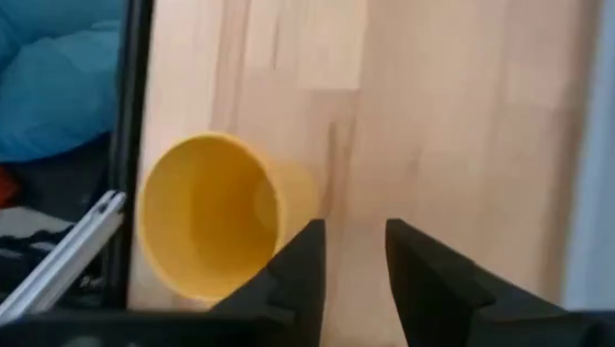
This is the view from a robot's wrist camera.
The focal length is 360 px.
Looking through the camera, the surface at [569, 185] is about 20.4 cm away.
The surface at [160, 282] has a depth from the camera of 29.3 cm.
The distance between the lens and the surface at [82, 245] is 28.9 cm.
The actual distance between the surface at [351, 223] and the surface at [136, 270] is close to 19.0 cm.
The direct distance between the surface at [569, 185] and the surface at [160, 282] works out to 30.6 cm.
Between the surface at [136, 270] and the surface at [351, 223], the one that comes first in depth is the surface at [351, 223].
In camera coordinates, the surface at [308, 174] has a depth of 25.5 cm.
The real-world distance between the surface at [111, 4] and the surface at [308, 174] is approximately 55.6 cm.
